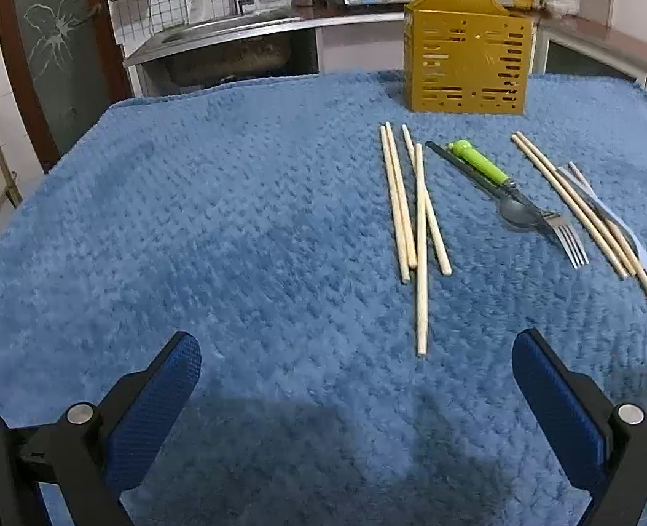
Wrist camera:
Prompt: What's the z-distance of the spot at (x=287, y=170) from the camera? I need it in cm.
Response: 34.4 centimetres

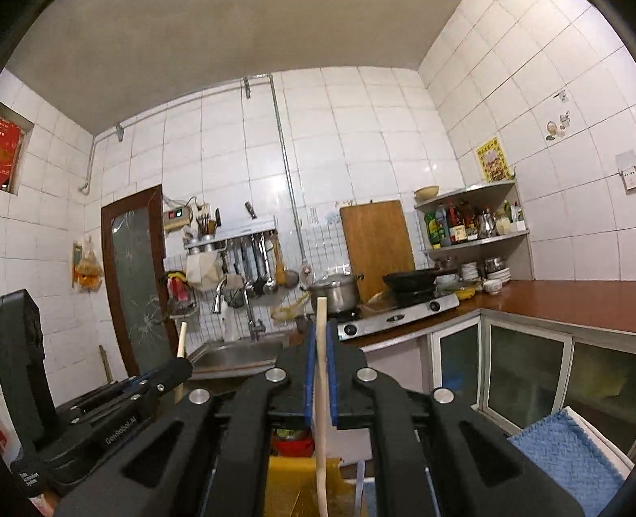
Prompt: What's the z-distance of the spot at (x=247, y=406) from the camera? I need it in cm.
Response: 6.1 centimetres

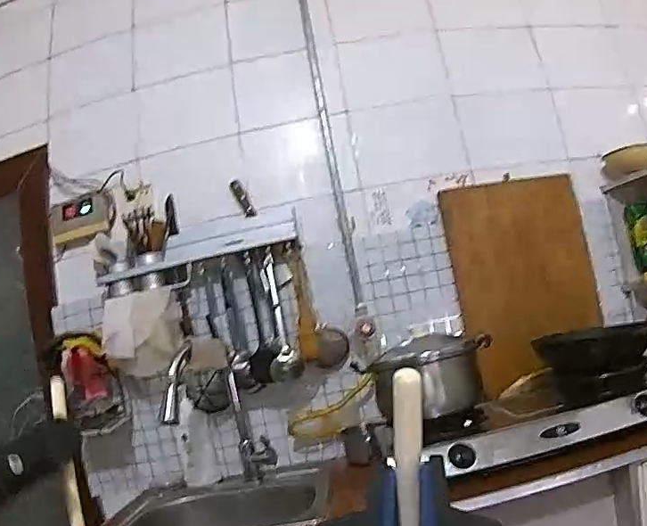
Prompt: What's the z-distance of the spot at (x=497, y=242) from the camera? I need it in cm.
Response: 152.4 centimetres

